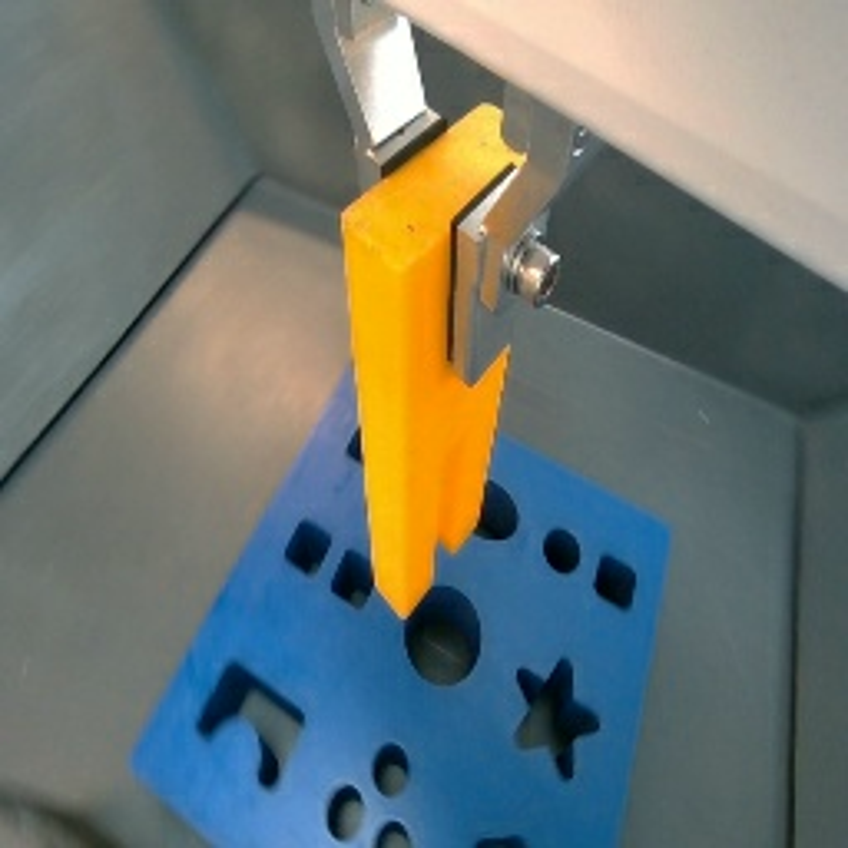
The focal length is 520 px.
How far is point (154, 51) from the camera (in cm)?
48.1
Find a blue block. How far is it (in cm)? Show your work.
Pixel: (303, 713)
Edge pixels: (231, 577), (628, 775)
Size in the image = √((628 − 231)² + (775 − 577)²) = 444 px
True size ≈ 22.7 cm
Distance from the camera = focal length × true size ÷ size in the image = 520 × 22.7 ÷ 444 = 26.6 cm
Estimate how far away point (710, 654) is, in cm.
33.3
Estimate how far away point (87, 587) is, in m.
0.345
